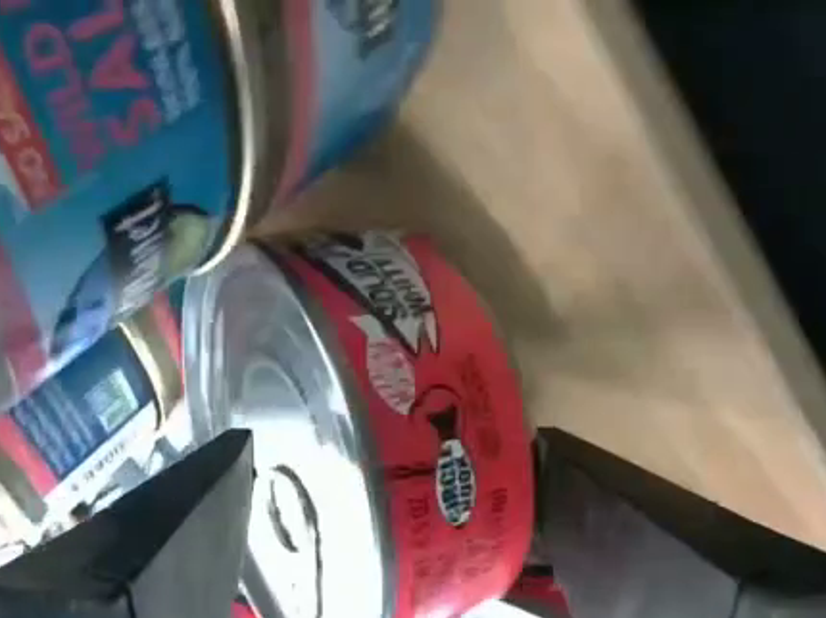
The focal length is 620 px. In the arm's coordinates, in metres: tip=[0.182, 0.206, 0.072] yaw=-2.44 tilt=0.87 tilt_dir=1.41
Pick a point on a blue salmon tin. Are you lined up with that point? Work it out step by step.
Blue salmon tin: at (166, 116)
Where the gripper would land if lowered vertically: (400, 460)
Offset right in the picture ≈ -0.024 m
Offset up in the picture ≈ 0.063 m
Picture right, in the arm's axes = (cos(yaw), sin(yaw)) = (cos(-2.44), sin(-2.44)) = (-0.764, -0.645)
Picture up, in the arm's axes = (-sin(yaw), cos(yaw)) = (0.645, -0.764)
Move = offset right * picture right + offset up * picture up = -0.024 * (-0.764, -0.645) + 0.063 * (0.645, -0.764) = (0.059, -0.033) m
Target = tip + move = (0.182, 0.206) + (0.059, -0.033) = (0.241, 0.173) m
Distance to move = sqrt(0.059^2 + (-0.033)^2) = 0.068 m
Lined up (within 0.02 m)? 0.068 >= 0.02, so no
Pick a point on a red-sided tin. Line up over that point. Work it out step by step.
Red-sided tin: at (425, 432)
Where the gripper would land if lowered vertically: (400, 460)
Offset right in the picture ≈ 0.005 m
Offset up in the picture ≈ 0.015 m
Picture right, in the arm's axes = (cos(yaw), sin(yaw)) = (cos(-2.44), sin(-2.44)) = (-0.764, -0.645)
Picture up, in the arm's axes = (-sin(yaw), cos(yaw)) = (0.645, -0.764)
Move = offset right * picture right + offset up * picture up = 0.005 * (-0.764, -0.645) + 0.015 * (0.645, -0.764) = (0.006, -0.015) m
Target = tip + move = (0.182, 0.206) + (0.006, -0.015) = (0.188, 0.191) m
Distance to move = sqrt(0.006^2 + (-0.015)^2) = 0.016 m
Lined up already (within 0.02 m)? 0.016 < 0.02, so yes
